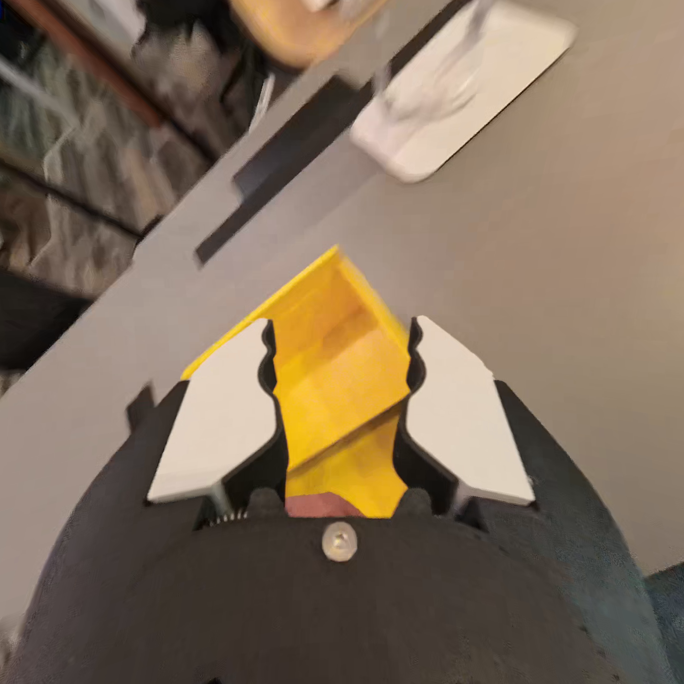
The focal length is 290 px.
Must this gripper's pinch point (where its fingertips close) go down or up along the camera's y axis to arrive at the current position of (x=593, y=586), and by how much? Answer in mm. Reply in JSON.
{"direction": "down", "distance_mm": 50}

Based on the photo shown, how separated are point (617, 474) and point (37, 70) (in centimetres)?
683.1

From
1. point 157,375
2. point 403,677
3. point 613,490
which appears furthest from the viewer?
point 157,375

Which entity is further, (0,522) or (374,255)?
(0,522)

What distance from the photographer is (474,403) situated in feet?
0.264

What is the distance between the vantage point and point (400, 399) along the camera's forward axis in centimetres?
30.3

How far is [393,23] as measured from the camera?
440 millimetres

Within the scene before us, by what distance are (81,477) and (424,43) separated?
891 millimetres

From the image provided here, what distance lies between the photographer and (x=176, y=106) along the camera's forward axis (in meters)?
2.101

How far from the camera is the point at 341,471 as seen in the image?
0.315 m

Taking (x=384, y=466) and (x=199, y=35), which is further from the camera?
(x=199, y=35)

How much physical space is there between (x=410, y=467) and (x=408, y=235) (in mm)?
327

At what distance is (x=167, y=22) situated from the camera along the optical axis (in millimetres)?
1205

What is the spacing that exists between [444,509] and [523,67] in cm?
48.4

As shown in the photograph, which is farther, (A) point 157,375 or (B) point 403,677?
(A) point 157,375

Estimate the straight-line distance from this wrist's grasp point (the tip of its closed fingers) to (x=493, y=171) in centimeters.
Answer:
30.7

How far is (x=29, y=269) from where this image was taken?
2.516 meters

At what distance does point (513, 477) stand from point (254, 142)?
2.052ft

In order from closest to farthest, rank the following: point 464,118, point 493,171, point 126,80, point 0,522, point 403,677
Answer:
point 403,677, point 493,171, point 464,118, point 0,522, point 126,80

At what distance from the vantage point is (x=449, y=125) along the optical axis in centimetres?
35.5

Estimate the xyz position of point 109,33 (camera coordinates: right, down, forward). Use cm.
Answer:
(-229.9, -304.5, 283.4)

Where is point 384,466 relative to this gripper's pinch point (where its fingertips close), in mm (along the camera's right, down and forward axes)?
(44, 140, 156)

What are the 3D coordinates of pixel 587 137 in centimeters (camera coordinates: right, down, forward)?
(24.9, -20.7, 29.0)

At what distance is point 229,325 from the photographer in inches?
17.25

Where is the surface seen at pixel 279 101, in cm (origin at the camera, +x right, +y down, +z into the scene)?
(-11.2, -42.9, 51.2)

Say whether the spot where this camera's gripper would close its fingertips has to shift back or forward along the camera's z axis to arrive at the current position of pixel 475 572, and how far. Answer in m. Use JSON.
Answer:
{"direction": "back", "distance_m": 0.097}

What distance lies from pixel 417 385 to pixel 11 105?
6934 millimetres
